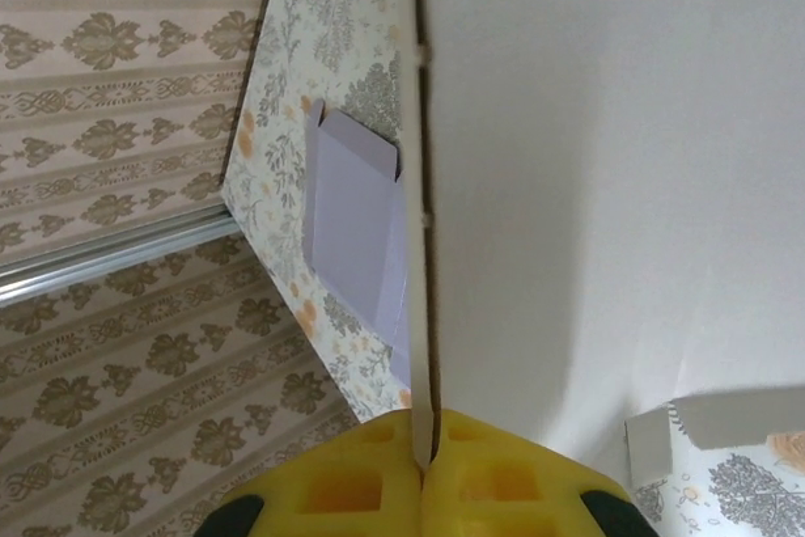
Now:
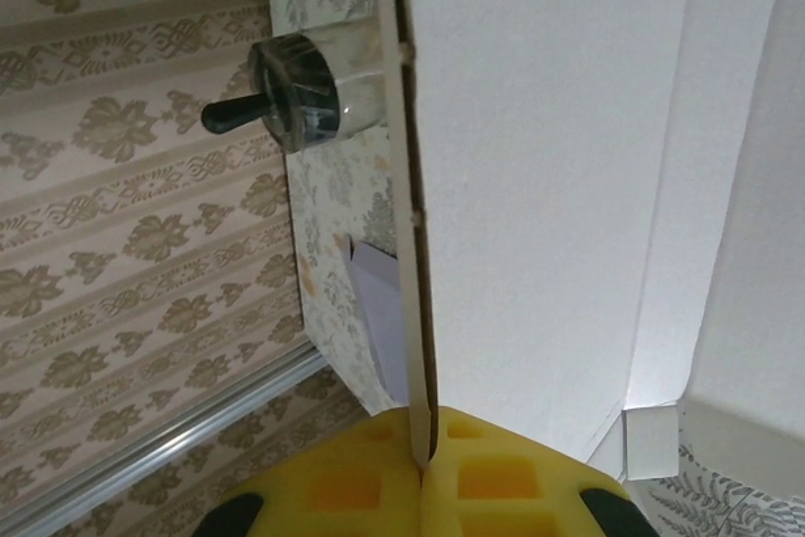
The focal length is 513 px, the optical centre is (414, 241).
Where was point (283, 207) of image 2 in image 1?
[244, 55]
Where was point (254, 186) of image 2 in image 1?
[224, 21]
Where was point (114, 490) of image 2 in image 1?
out of view
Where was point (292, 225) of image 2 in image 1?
[248, 77]
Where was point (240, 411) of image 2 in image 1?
[133, 258]
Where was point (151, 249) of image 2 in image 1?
[94, 52]
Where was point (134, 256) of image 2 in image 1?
[72, 53]
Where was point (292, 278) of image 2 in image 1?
[226, 134]
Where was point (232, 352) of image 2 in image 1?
[140, 195]
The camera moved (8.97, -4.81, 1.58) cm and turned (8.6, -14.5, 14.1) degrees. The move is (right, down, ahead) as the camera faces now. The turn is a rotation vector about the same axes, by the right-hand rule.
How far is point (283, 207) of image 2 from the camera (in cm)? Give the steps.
Match in image 1: (244, 55)
Lens distortion: small
With the camera's turn undone = (244, 55) rotated by (-8.6, 14.5, -14.1) degrees = (355, 173)
Parallax in x = 355 - 283 = 72 px
Pixels from centre = 355 - 414 = -59 px
Depth = (focal length * move right - pixels from centre * move ahead) / parallax = (513 * 8.97 - (-59) * 1.58) / 72 = (4601.61 - (-93.22)) / 72 = 4694.83 / 72 = 65.2 cm
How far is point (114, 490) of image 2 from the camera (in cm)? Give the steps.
Match in image 1: out of view, so can't triangulate
Depth ~ 72.1 cm
